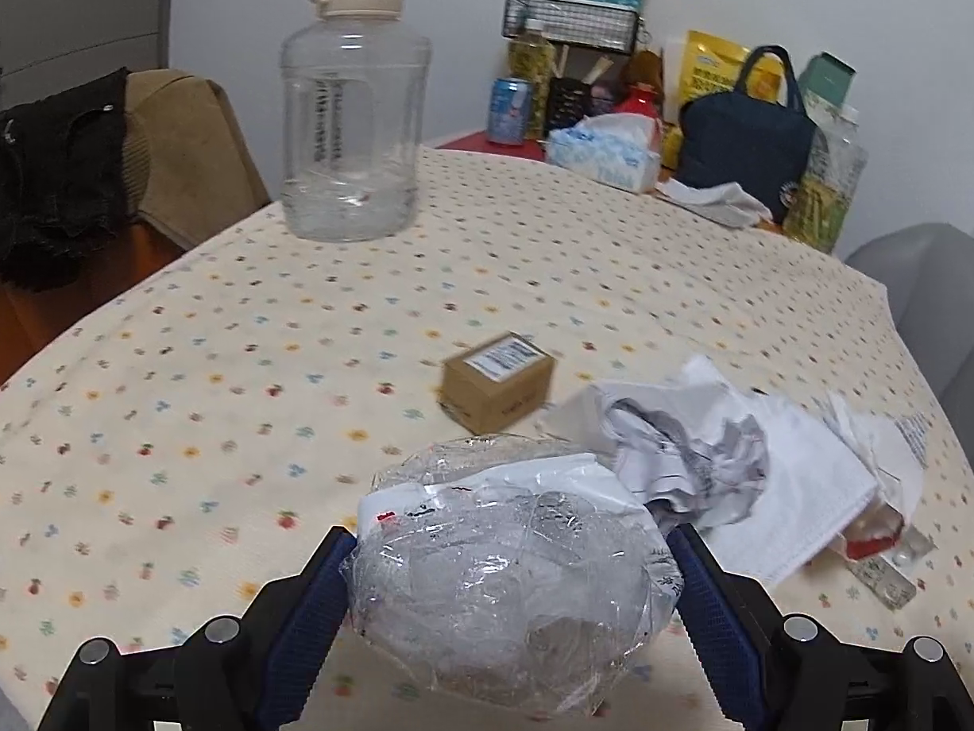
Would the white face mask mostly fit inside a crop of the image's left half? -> No.
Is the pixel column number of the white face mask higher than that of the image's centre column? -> Yes.
